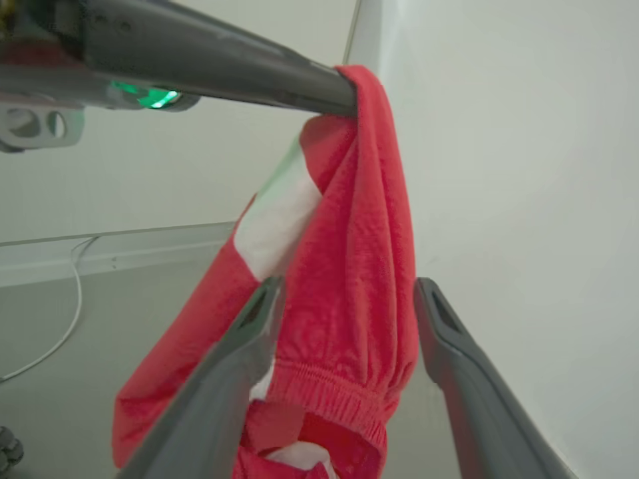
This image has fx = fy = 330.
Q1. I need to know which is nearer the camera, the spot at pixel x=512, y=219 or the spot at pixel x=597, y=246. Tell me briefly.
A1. Going with the spot at pixel x=597, y=246.

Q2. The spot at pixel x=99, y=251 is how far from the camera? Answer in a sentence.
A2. The camera is 69.1 centimeters from the spot at pixel x=99, y=251.

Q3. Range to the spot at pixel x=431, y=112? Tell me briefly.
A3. About 62.5 centimeters.

